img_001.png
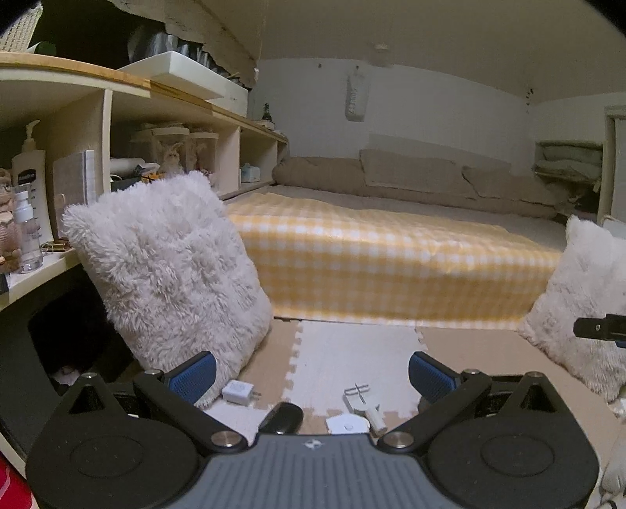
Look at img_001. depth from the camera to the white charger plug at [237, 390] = 445 millimeters.
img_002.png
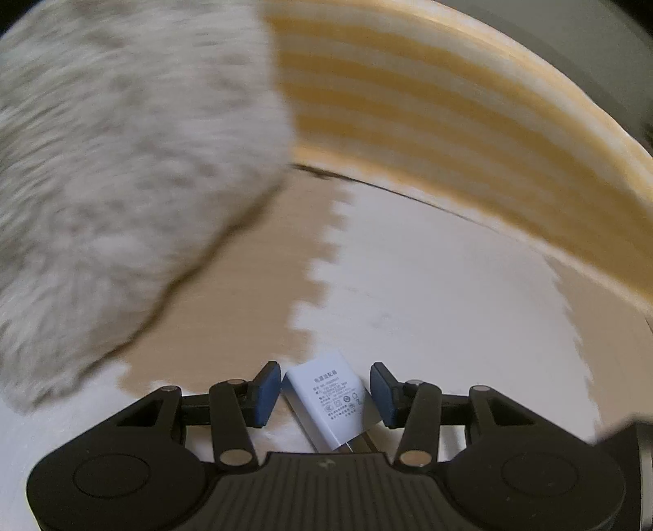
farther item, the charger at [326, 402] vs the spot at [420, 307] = The spot at [420, 307].
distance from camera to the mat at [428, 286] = 252 millimeters.
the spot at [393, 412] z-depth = 104 millimeters.
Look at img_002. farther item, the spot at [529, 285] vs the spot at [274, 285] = The spot at [529, 285].
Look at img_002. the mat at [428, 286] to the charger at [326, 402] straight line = 156 millimeters.
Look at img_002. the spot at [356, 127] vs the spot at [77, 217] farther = The spot at [356, 127].
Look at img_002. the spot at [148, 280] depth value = 144 millimeters.
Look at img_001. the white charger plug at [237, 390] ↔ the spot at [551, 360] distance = 727 millimeters.
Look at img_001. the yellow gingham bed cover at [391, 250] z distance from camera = 608 millimeters.
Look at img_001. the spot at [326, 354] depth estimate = 591 millimeters.
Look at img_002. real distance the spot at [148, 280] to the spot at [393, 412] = 137 millimeters.
